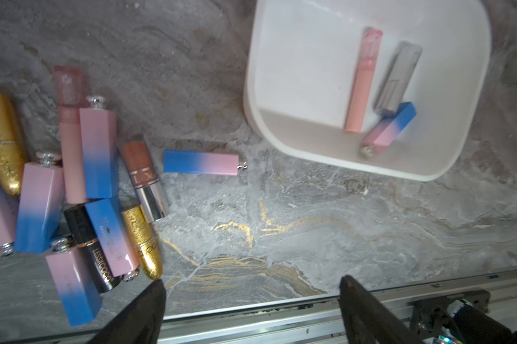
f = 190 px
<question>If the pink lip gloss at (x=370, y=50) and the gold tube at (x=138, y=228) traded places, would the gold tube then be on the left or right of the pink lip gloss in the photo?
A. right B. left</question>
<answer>A.</answer>
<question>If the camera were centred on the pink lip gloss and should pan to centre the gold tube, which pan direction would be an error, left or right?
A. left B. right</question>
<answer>B.</answer>
